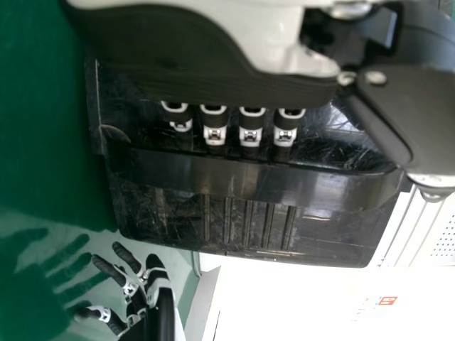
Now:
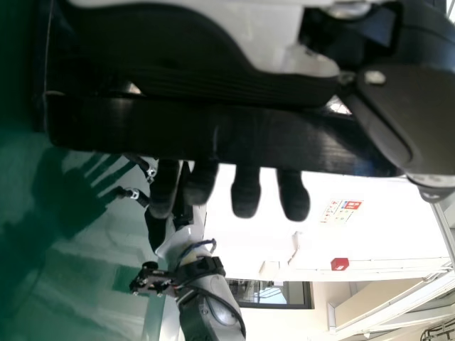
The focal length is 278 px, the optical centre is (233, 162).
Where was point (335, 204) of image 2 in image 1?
[369, 300]
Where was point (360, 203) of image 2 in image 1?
[395, 298]
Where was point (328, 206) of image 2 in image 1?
[362, 302]
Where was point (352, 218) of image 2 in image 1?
[386, 314]
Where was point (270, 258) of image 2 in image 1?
out of view
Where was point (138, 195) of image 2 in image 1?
[109, 317]
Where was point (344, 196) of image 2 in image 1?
[378, 291]
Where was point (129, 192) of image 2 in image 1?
[96, 313]
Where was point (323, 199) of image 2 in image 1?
[355, 297]
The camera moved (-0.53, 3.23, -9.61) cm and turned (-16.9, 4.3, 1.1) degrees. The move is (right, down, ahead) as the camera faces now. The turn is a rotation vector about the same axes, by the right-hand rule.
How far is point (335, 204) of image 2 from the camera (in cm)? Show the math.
Same point in image 1: (369, 300)
Lens distortion: too large to triangulate
Depth by eye ≈ 87.0 cm
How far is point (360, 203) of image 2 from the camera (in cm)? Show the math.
Same point in image 1: (395, 298)
Lens distortion: too large to triangulate
Depth by eye ≈ 86.1 cm
